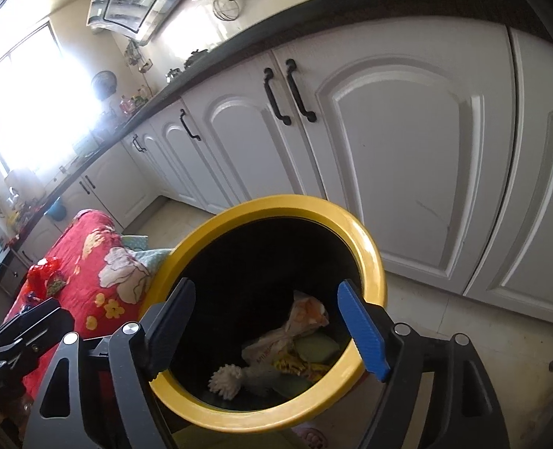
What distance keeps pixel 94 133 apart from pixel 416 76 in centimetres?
237.8

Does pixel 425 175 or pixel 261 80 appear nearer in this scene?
pixel 425 175

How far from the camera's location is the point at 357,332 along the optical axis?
8.7 centimetres

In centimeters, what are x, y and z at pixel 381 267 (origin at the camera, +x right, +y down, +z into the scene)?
(8.4, 3.4, 16.6)

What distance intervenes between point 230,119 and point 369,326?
1.871 feet

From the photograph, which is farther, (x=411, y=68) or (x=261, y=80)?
(x=261, y=80)

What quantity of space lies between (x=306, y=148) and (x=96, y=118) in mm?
2202

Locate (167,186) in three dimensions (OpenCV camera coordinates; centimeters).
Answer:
(-72.4, -25.3, 138.8)

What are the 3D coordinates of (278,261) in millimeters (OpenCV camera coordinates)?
(3, 54, 338)

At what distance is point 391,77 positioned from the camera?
24.3cm

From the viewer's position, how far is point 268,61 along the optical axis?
345 millimetres

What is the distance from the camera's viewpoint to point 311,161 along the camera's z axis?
1.580ft

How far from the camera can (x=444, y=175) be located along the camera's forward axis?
0.29 metres

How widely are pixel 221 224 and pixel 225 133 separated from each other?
385mm

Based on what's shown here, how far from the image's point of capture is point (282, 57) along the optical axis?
1.052 feet

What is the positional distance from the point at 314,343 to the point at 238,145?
514mm

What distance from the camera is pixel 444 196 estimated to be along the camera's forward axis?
12.59 inches

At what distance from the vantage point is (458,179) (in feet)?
0.92

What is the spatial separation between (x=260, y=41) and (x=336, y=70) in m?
0.14

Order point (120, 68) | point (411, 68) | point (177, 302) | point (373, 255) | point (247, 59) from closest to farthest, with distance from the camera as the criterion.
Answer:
point (177, 302) → point (373, 255) → point (411, 68) → point (247, 59) → point (120, 68)

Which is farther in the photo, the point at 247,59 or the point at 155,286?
the point at 247,59

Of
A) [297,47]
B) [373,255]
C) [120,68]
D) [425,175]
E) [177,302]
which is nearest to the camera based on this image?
[177,302]

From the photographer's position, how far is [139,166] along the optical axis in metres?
1.50
